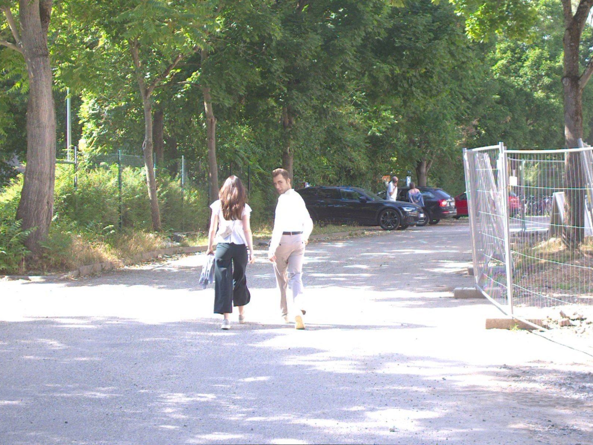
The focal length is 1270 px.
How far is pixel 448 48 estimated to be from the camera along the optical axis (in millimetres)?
33319

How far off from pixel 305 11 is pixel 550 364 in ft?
69.4

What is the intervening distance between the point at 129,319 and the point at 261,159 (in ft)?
88.9

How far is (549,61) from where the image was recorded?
69114mm

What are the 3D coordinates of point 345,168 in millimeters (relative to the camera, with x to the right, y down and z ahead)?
(1937, -2094, 50132)

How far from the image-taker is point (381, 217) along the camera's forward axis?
4243 cm

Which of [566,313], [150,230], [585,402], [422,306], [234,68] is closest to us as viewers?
[585,402]

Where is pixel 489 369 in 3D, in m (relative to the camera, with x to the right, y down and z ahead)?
(1.66, 1.26, 10.93)

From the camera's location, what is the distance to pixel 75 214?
23.9 meters

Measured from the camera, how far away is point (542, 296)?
17.0 m

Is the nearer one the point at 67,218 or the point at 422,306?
the point at 422,306

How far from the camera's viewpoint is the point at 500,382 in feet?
33.8

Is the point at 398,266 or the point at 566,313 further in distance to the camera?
the point at 398,266

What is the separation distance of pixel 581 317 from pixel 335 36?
1819 cm

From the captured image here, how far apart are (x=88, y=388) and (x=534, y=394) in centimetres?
344

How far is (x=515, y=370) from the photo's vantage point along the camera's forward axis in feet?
35.9

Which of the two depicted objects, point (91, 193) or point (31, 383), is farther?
point (91, 193)

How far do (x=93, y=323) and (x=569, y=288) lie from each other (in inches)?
292

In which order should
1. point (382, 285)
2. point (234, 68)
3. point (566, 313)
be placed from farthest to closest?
point (234, 68)
point (382, 285)
point (566, 313)

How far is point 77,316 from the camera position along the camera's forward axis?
1514 cm

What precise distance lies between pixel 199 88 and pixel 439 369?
72.6ft

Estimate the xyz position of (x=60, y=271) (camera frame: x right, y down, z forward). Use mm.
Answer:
(-3813, 789, 20551)

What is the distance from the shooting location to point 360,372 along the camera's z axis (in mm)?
10833
